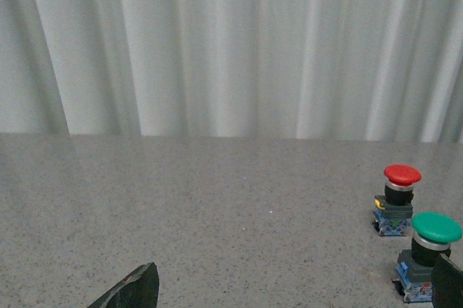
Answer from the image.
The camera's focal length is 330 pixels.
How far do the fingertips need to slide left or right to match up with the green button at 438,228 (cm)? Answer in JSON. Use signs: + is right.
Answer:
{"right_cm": 13.2}
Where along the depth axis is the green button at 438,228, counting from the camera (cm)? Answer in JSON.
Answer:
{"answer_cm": 25.8}
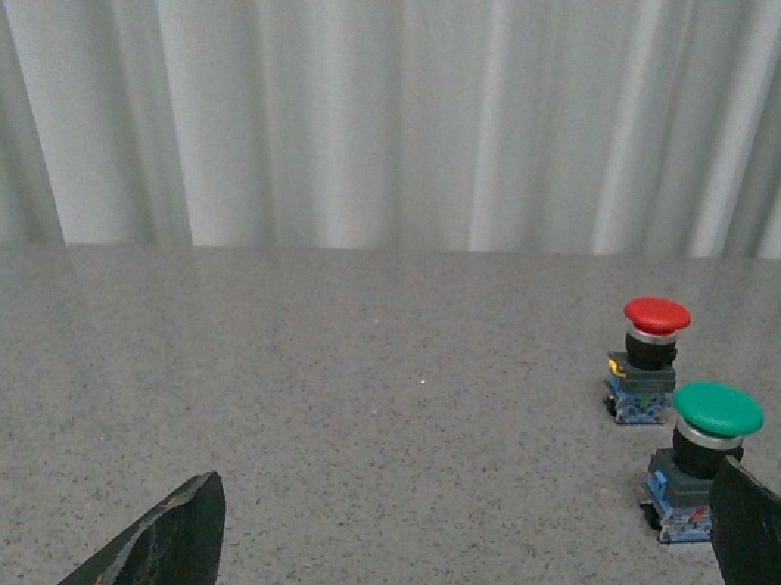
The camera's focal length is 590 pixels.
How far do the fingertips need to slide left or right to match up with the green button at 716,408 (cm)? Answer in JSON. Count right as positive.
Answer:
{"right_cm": 13.1}
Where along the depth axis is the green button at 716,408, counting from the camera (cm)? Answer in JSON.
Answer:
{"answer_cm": 26.1}
